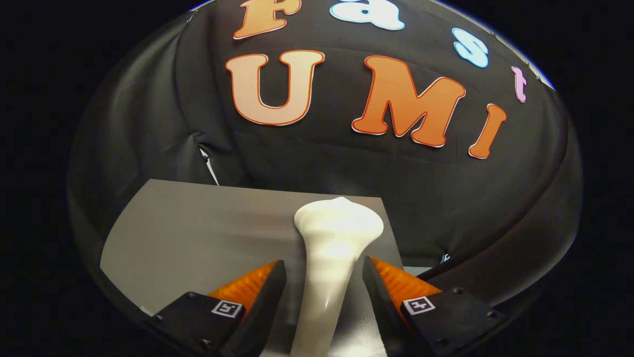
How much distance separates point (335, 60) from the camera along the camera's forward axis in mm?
452

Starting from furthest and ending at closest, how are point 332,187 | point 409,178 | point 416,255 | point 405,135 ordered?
point 416,255
point 332,187
point 409,178
point 405,135

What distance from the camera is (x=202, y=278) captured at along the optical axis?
0.14 m

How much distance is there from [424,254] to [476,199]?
0.56 metres

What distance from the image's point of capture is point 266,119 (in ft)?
2.04

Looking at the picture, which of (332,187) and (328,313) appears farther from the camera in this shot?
(332,187)

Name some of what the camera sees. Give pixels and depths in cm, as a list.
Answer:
- garment steamer (331,261): 15.2 cm
- flat grey board (200,239): 18.0 cm

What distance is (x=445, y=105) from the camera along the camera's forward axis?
0.46 metres

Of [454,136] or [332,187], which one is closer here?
[454,136]

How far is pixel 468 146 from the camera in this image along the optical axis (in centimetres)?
52.3

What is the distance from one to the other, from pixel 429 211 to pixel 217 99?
1.12 metres

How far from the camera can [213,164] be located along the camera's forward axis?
2.493 feet

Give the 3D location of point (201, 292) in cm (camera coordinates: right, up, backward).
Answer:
(-13.1, -13.9, -12.5)

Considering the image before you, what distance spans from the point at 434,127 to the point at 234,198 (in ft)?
2.18

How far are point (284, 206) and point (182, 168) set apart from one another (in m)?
0.65

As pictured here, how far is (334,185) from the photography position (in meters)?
0.77

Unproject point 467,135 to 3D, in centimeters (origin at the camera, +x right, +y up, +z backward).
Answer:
(58.9, 21.4, -50.2)

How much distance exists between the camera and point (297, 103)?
1.873 ft
